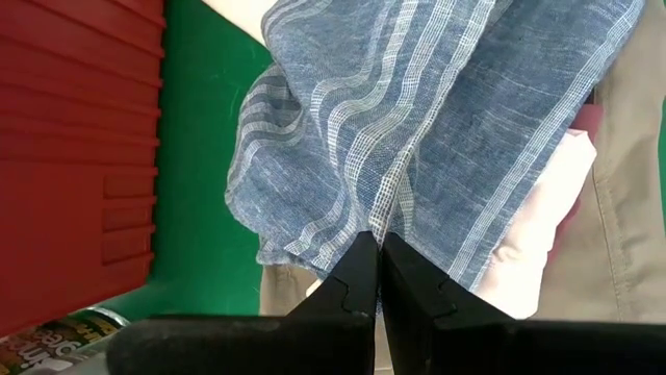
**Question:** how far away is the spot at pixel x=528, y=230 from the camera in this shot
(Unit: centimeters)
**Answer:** 19

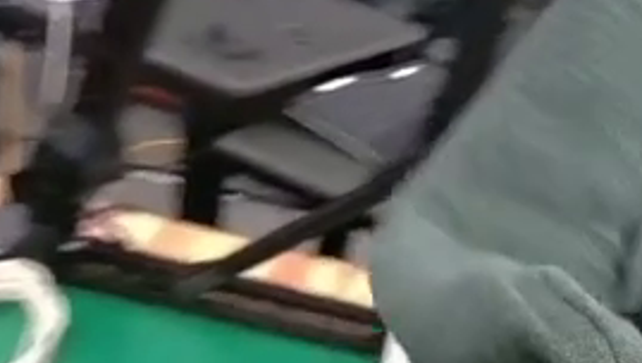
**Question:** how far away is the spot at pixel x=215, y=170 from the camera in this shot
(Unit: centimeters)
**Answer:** 113

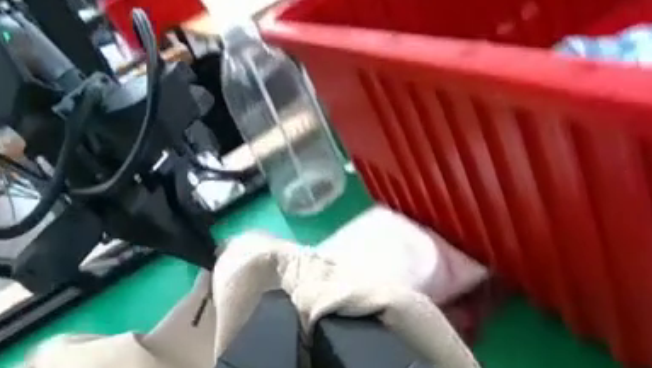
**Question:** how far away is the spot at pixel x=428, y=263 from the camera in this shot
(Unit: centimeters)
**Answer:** 41

